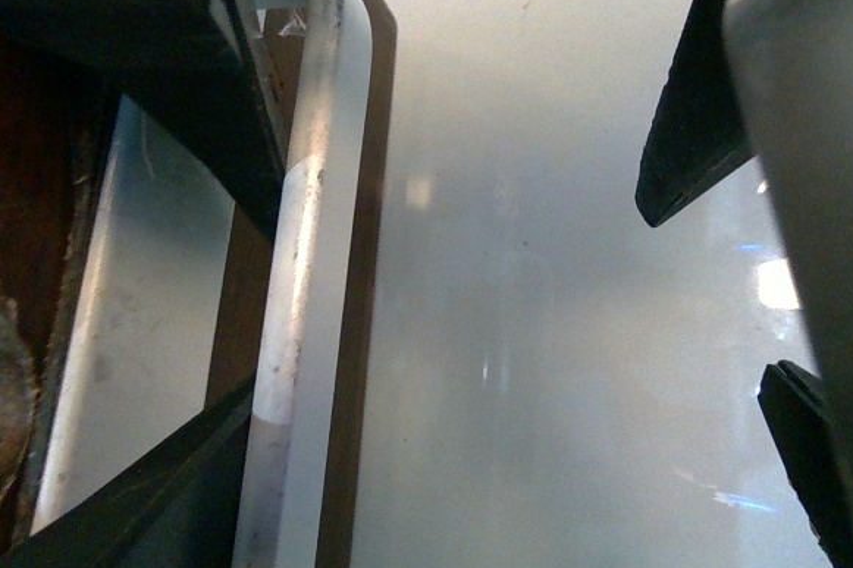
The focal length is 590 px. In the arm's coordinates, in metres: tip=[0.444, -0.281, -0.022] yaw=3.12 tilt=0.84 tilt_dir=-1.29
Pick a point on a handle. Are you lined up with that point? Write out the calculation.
Handle: pixel (295, 281)
Spot straight below the gripper: (596, 404)
Offset right in the image ~ -0.026 m
Offset up in the image ~ 0.012 m
Image right, in the arm's axes = (cos(yaw), sin(yaw)) = (cos(3.12), sin(3.12)) = (-1.000, 0.022)
Image up, in the arm's axes = (-sin(yaw), cos(yaw)) = (-0.022, -1.000)
Move = offset right * image right + offset up * image up = -0.026 * (-1.000, 0.022) + 0.012 * (-0.022, -1.000) = (0.026, -0.013) m
Goal = tip + move = (0.444, -0.281) + (0.026, -0.013) = (0.470, -0.294) m
Distance to move = sqrt(0.026**2 + (-0.013)**2) = 0.029 m
Lined up (within 0.02 m)? 0.029 >= 0.02, so no
